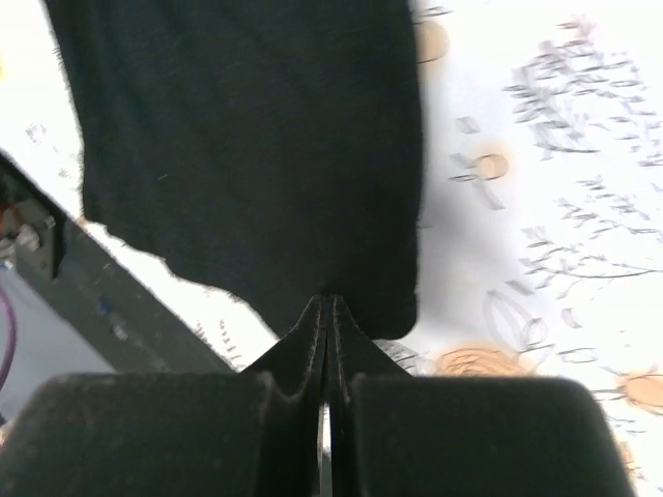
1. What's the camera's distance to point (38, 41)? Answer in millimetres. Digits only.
210
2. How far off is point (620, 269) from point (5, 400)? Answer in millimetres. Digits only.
704
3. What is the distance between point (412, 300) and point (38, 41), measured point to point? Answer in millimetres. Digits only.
231
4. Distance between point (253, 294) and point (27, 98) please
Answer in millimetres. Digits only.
182
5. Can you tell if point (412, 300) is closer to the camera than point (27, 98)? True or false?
True
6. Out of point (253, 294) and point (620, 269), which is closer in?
point (620, 269)
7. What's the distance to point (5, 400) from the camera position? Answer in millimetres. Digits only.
544
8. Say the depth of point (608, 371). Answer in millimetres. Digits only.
134
